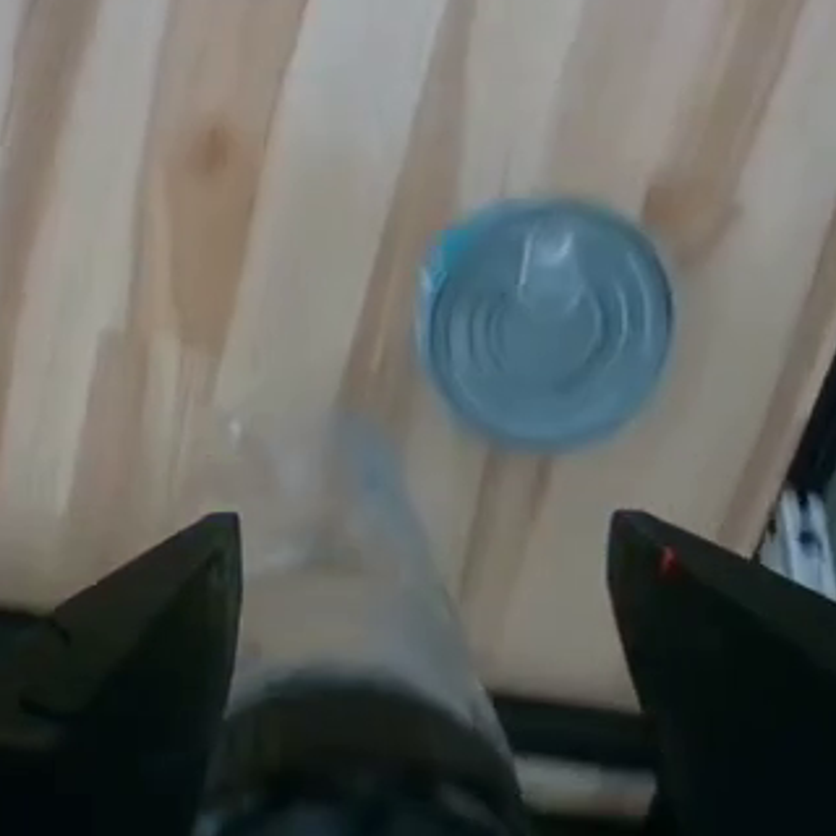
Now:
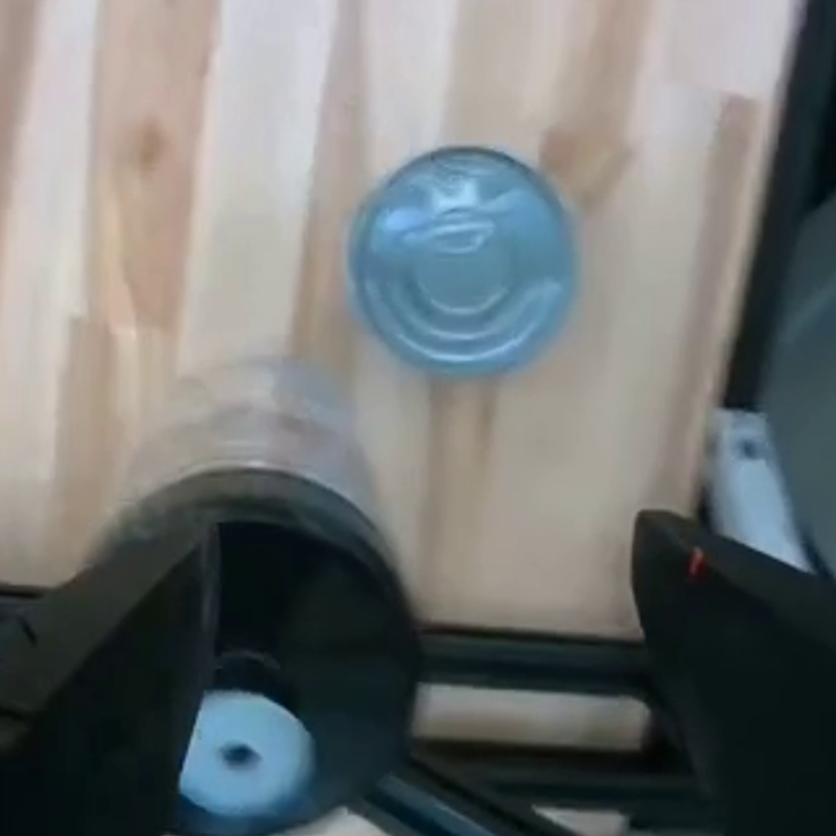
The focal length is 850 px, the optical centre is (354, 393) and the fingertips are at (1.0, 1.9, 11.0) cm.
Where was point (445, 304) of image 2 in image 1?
[520, 368]
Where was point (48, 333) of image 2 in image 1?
[77, 347]
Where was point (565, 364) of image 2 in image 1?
[638, 443]
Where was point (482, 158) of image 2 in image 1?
[585, 218]
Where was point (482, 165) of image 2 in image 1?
[584, 227]
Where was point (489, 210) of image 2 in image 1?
[586, 274]
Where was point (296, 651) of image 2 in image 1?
out of view
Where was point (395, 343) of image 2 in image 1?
[459, 400]
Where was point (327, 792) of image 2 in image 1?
out of view
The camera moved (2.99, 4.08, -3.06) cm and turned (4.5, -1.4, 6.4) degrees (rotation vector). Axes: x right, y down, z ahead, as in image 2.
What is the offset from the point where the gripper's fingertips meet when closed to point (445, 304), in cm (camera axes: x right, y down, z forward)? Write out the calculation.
Same point in image 1: (520, 368)
Lens distortion: small
Corrected for the turn = (520, 368) rotated by (-4.5, 1.4, -6.4) degrees = (542, 415)
Parallax in y = 415 - 304 = 111 px
Pixels from centre = 415 - 393 = 22 px
Depth = (focal length · move down - pixels from centre · move ahead) / parallax = (850 · 4.08 - 22 · (-3.06)) / 111 = (3468 - (-67.32)) / 111 = 3535.32 / 111 = 31.8 cm
Right of the camera = (x - centre x) · depth / focal length = (445 - 354) · 31.8 / 850 = 3.4 cm
Down from the camera = (y - centre y) · depth / focal length = (304 - 393) · 31.8 / 850 = -3.3 cm
Offset = (right, down, depth) - fingertips = (3.4, -3.3, 31.8) - (1.0, 1.9, 11.0) = (2.4, -5.2, 20.8) cm
Is that point where the fingertips would close? no
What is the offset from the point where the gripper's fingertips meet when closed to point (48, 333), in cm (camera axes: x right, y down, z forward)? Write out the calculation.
Same point in image 1: (77, 347)
Lens distortion: small
Corrected for the turn = (77, 347) rotated by (-4.5, 1.4, -6.4) degrees = (100, 444)
Parallax in y = 444 - 333 = 111 px
Pixels from centre = 444 - 393 = 51 px
Depth = (focal length · move down - pixels from centre · move ahead) / parallax = (850 · 4.08 - 51 · (-3.06)) / 111 = (3468 - (-156.06)) / 111 = 3624.06 / 111 = 32.6 cm
Right of the camera = (x - centre x) · depth / focal length = (48 - 354) · 32.6 / 850 = -11.7 cm
Down from the camera = (y - centre y) · depth / focal length = (333 - 393) · 32.6 / 850 = -2.3 cm
Offset = (right, down, depth) - fingertips = (-11.7, -2.3, 32.6) - (1.0, 1.9, 11.0) = (-12.7, -4.2, 21.6) cm
Is that point where the fingertips would close? no
